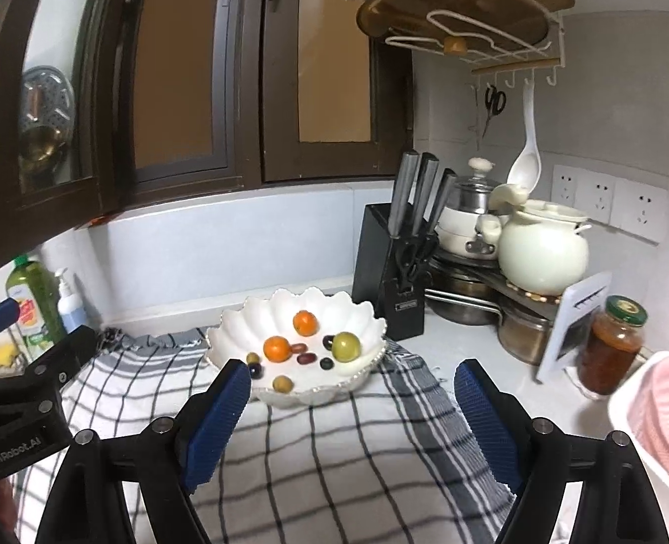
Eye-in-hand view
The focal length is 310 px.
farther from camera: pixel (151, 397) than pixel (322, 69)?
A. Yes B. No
B. No
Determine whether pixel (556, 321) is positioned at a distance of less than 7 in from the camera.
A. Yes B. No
B. No
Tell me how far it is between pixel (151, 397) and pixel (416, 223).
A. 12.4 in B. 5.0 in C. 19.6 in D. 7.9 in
C. 19.6 in
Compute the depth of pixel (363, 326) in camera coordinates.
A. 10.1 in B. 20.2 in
B. 20.2 in
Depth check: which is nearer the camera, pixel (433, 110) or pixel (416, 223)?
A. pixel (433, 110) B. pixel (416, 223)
B. pixel (416, 223)
